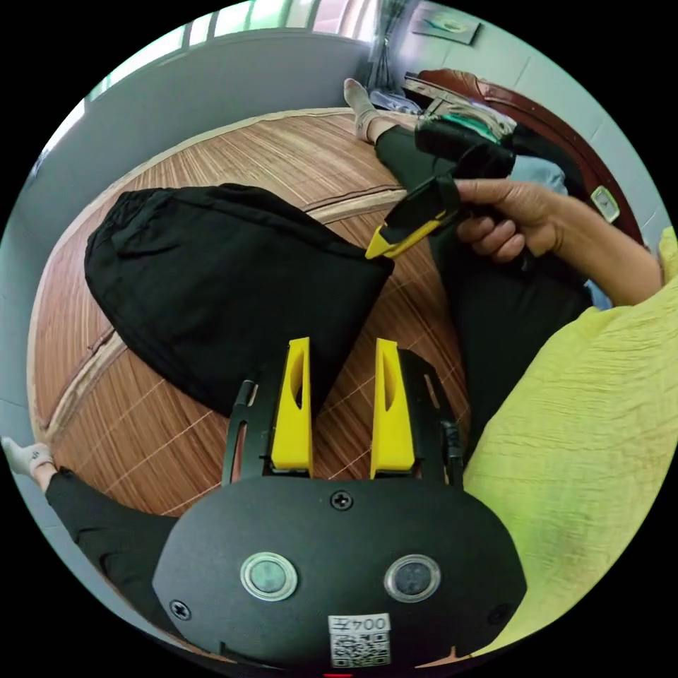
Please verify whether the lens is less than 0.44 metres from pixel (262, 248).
Yes
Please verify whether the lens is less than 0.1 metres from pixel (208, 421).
No
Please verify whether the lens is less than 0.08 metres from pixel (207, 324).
No
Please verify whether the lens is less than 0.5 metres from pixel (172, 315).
Yes
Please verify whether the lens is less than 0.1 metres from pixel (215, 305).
No
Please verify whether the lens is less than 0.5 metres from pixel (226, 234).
Yes
